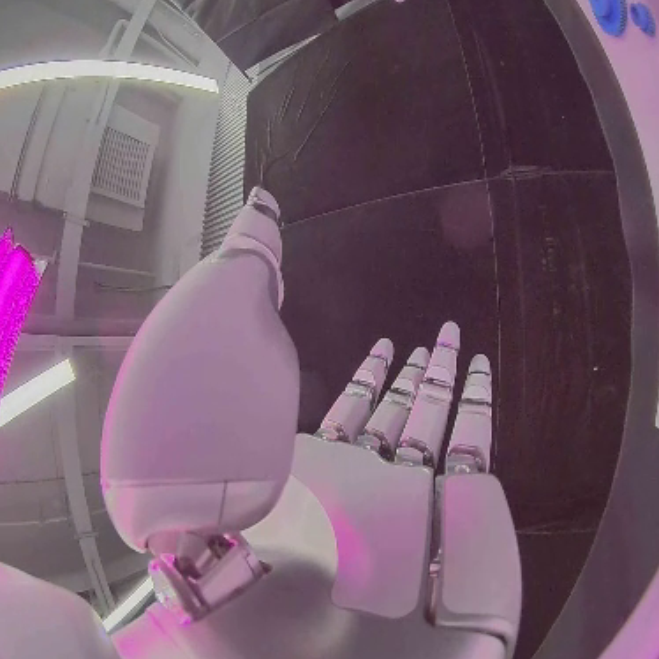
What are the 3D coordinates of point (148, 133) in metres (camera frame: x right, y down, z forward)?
(-1.552, -1.354, 1.400)

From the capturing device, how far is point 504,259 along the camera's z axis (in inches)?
19.64

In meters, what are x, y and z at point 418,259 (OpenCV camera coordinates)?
(0.247, -0.150, 0.625)

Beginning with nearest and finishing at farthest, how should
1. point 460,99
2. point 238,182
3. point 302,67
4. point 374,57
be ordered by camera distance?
1. point 460,99
2. point 374,57
3. point 302,67
4. point 238,182

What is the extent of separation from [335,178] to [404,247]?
321 millimetres

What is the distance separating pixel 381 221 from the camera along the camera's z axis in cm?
67.9

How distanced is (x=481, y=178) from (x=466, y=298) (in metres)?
0.260

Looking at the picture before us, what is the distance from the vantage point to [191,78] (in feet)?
3.628

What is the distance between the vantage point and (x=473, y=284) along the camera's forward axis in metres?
0.548

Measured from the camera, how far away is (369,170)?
27.23 inches

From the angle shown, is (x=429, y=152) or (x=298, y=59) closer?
(x=429, y=152)

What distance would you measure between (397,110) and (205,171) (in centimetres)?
129.8

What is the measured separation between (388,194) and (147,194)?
2038 mm

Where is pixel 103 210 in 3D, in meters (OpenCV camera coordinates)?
(-1.774, -0.722, 1.240)

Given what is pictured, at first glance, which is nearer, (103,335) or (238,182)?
(238,182)

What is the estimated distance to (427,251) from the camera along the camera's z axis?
2.004 ft

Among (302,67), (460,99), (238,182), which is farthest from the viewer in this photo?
(238,182)

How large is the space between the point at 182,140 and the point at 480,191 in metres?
2.177

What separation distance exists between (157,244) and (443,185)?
2.100 meters

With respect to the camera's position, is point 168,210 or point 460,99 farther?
point 168,210

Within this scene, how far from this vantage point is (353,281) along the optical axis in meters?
0.733

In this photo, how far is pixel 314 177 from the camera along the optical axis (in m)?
0.807

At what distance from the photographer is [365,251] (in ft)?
2.327
